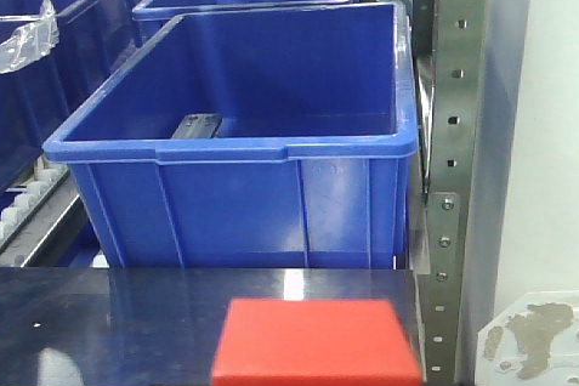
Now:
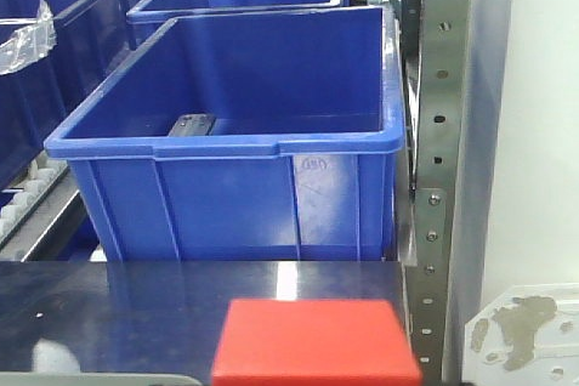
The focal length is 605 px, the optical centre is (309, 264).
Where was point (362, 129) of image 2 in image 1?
[373, 132]
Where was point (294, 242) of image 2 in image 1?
[302, 248]
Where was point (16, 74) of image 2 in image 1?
[17, 73]
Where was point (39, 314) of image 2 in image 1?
[37, 324]
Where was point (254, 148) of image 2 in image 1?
[261, 152]
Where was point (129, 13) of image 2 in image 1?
[134, 10]
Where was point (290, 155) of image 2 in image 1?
[299, 159]
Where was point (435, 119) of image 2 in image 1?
[449, 120]
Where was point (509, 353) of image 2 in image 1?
[523, 362]
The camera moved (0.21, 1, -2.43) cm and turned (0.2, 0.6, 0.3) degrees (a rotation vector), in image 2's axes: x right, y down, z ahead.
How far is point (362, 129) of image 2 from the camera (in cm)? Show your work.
In image 1: (373, 132)
Lens distortion: small
Without the rotation = (373, 132) rotated by (-0.2, -0.6, -0.3) degrees = (366, 134)
Disparity in y = 134 - 129 = 5 px, too small to triangulate
Estimated depth ≈ 94.8 cm
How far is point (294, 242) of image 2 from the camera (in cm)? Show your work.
In image 1: (302, 248)
Lens distortion: small
Without the rotation = (302, 248) rotated by (-0.2, -0.6, -0.3) degrees = (296, 250)
Disparity in y = 250 - 242 = 8 px, too small to triangulate
Estimated depth ≈ 62.9 cm
